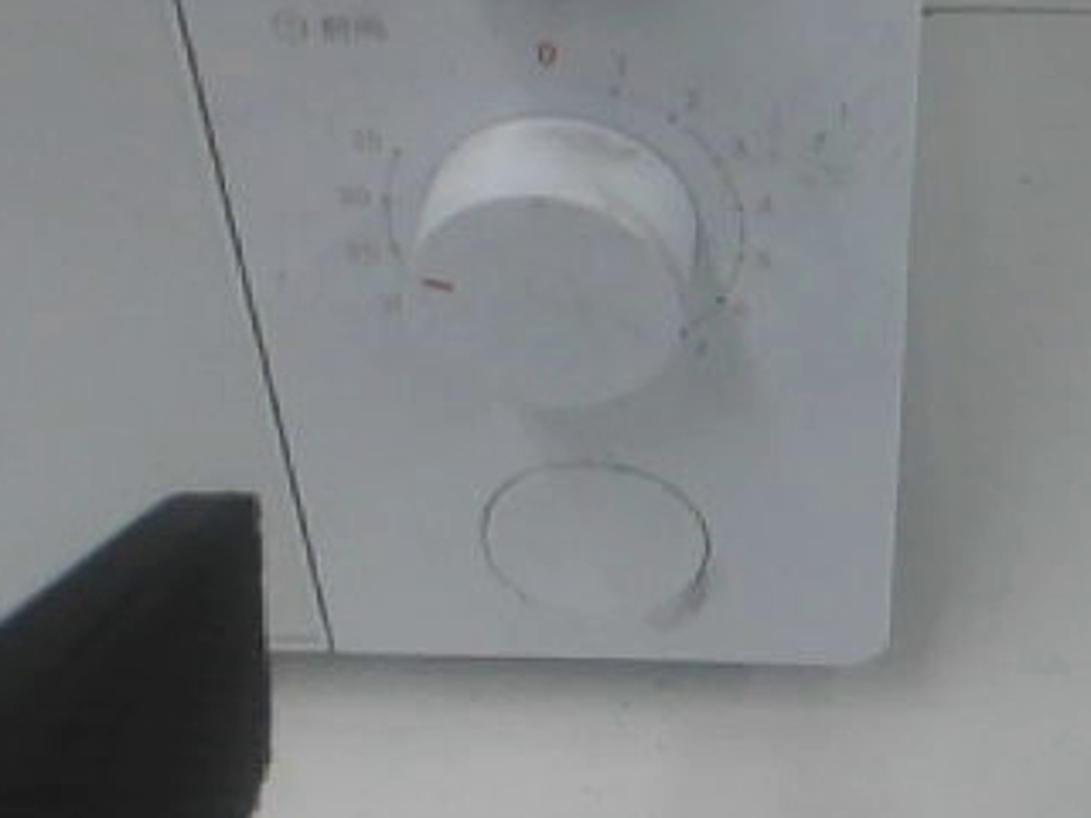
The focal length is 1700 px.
1. Does the round button near (598, 540) fit in 3.3 in of space side to side? Write 1 for yes and 0 for no.
1
